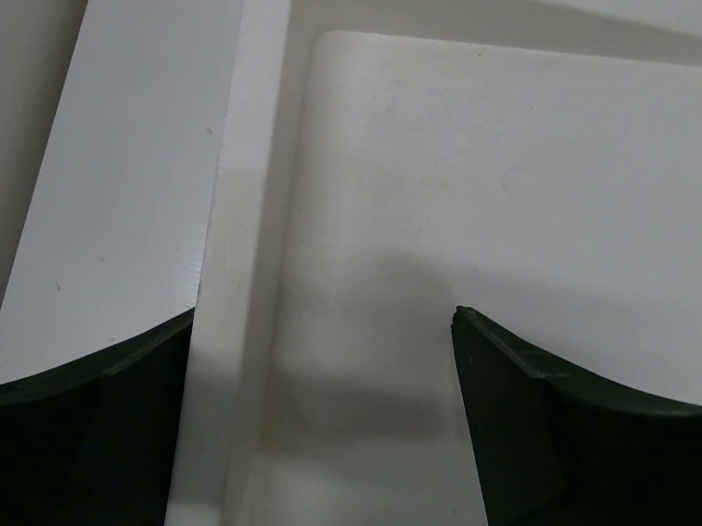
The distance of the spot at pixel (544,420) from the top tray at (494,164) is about 10 centimetres.
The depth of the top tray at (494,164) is 15 centimetres.
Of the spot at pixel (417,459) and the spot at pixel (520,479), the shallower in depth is the spot at pixel (520,479).
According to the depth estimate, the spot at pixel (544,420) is 8 centimetres from the camera.
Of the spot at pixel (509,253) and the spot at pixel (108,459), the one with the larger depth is the spot at pixel (509,253).
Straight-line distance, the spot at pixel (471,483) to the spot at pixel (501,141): 12 centimetres.
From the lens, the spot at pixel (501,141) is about 15 centimetres away.
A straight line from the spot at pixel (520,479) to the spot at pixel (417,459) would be 5 centimetres long.
